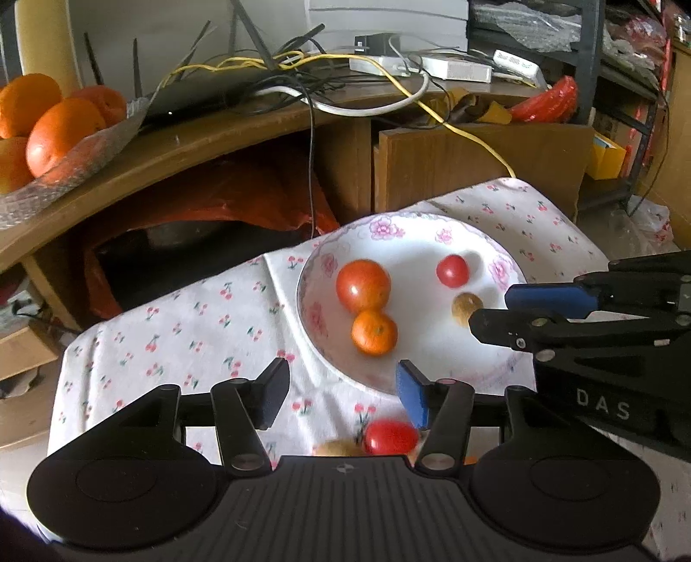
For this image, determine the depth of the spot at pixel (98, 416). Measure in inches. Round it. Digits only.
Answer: 8
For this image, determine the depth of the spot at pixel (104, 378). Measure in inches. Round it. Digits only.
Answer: 9
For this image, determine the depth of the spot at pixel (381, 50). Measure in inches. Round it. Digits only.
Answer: 16
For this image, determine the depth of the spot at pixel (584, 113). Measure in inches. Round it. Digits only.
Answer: 17
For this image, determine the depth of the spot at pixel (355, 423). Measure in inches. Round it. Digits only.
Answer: 8
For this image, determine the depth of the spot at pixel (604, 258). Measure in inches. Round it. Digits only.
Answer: 11
